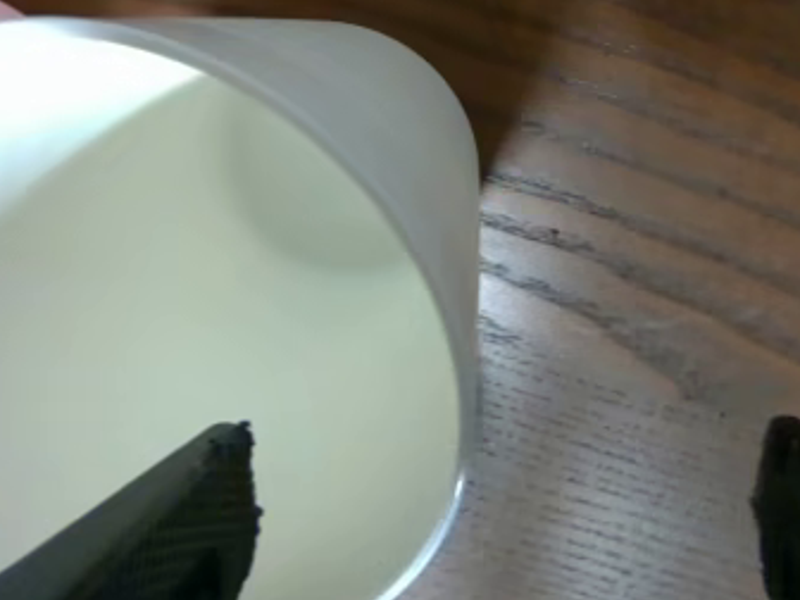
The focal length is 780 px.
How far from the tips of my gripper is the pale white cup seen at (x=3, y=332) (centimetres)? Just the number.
7
